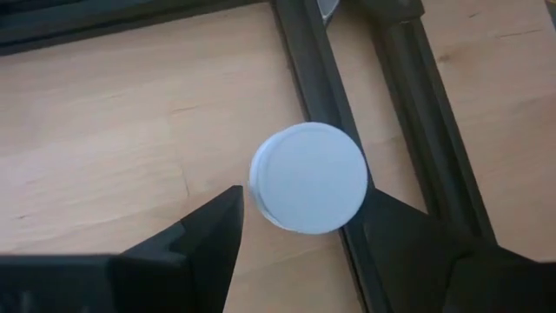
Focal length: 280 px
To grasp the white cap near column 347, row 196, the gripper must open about 38 millimetres.
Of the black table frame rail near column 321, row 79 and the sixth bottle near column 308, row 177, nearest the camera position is the sixth bottle.
